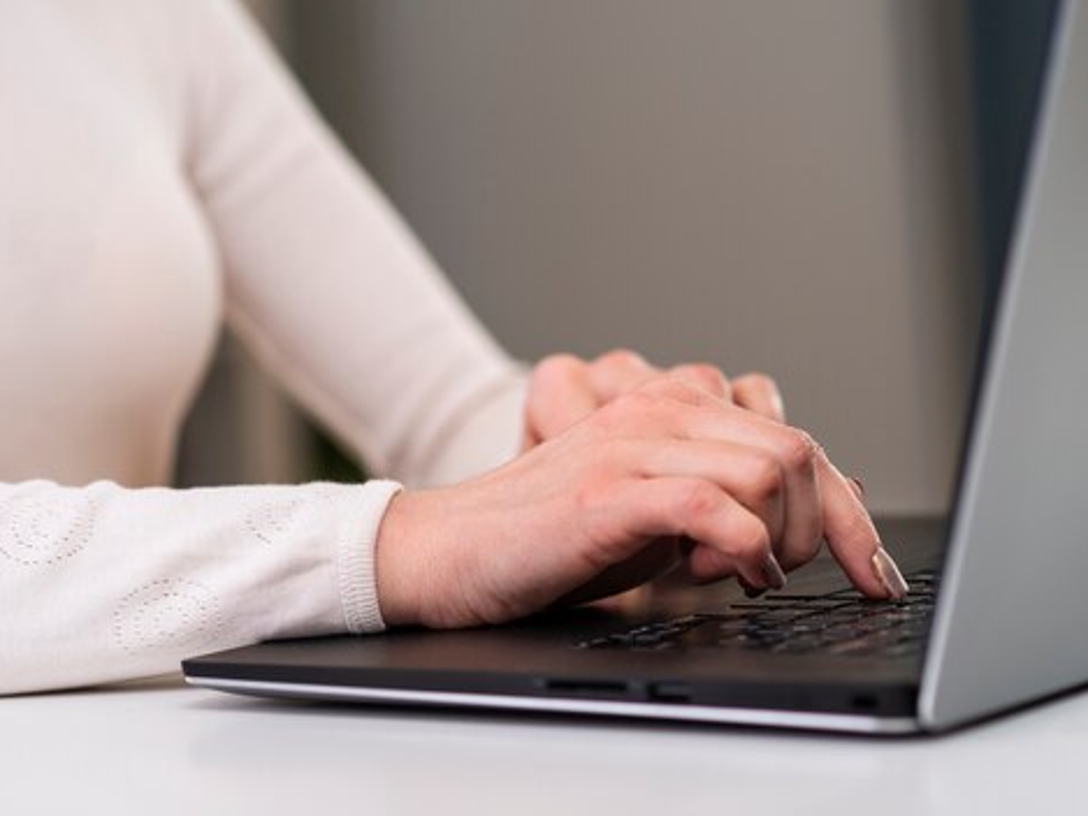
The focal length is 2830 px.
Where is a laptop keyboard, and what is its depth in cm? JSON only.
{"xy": [796, 627], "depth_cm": 91.4}
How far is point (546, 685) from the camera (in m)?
0.853
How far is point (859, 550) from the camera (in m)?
0.984
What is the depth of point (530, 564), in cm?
95.7
